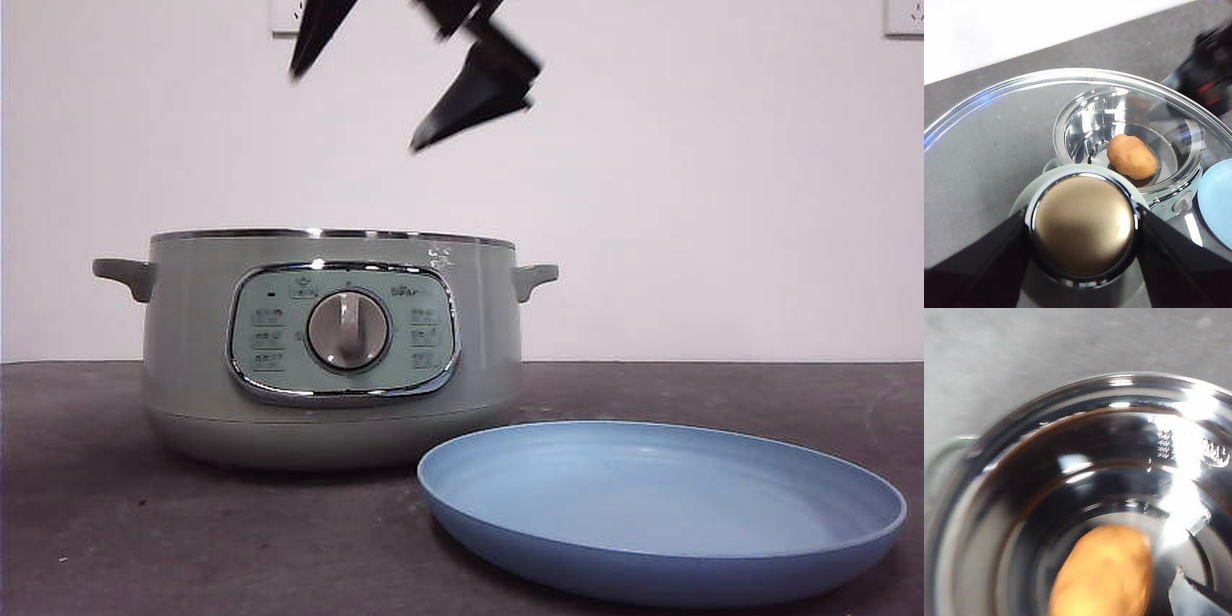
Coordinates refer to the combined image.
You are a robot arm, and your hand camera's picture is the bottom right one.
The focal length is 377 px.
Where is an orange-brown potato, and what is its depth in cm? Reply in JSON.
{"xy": [1100, 594], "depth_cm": 22.5}
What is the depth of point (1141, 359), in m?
0.412
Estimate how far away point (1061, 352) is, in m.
0.447
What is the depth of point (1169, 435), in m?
0.244
